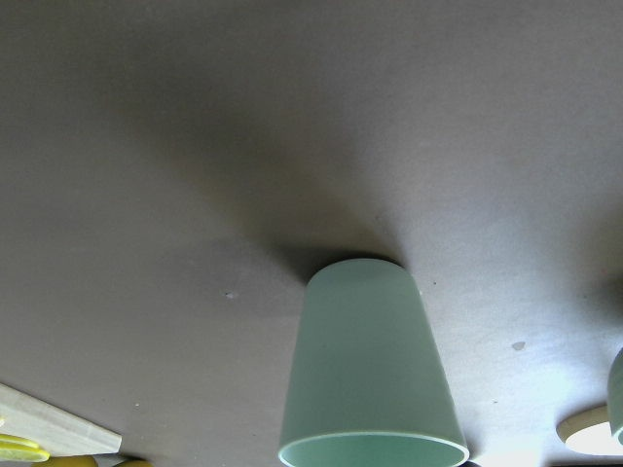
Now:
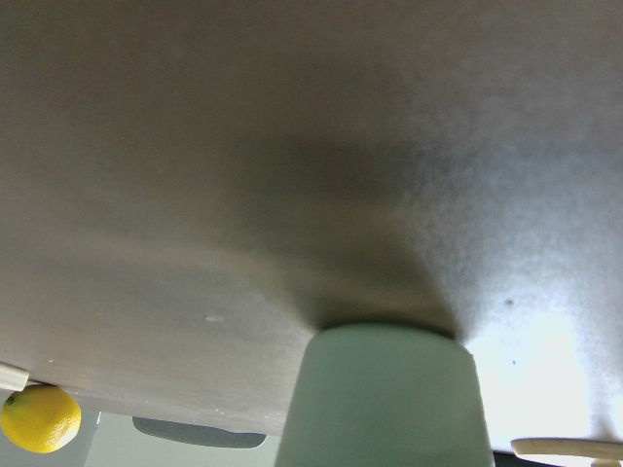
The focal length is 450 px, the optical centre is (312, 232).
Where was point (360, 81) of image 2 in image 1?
[227, 104]
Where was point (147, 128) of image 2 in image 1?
[160, 149]
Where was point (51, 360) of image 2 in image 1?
[137, 405]
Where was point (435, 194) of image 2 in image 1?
[287, 149]
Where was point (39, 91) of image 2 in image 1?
[117, 142]
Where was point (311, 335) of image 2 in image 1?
[297, 294]
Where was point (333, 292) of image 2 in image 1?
[285, 240]
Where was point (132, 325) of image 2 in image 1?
[185, 323]
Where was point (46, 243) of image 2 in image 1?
[125, 245]
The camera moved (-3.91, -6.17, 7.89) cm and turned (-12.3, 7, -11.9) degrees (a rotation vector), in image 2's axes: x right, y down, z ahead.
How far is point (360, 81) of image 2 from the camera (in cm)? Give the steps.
Same point in image 1: (227, 104)
Lens distortion: small
Corrected for the turn = (227, 104) rotated by (12.3, -7, 11.9) degrees = (200, -38)
Parallax in x = 200 − 360 = -160 px
Pixels from centre = 200 − 312 = -112 px
Depth = (focal length × move right − pixels from centre × move ahead) ÷ parallax = (450 × (-3.91) − (-112) × 7.89) ÷ (-160) = (-1759.5 − (-883.68)) ÷ (-160) = -875.82 ÷ (-160) = 5.5 cm
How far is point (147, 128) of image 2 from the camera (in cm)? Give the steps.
Same point in image 1: (160, 149)
Lens distortion: small
Corrected for the turn = (160, 149) rotated by (12.3, -7, 11.9) degrees = (116, -4)
Parallax in y = -4 − 128 = -132 px
Pixels from centre = -4 − 232 = -236 px
Depth = (focal length × move down − pixels from centre × move ahead) ÷ parallax = (450 × (-6.17) − (-236) × 7.89) ÷ (-132) = (-2776.5 − (-1862.04)) ÷ (-132) = -914.46 ÷ (-132) = 6.9 cm
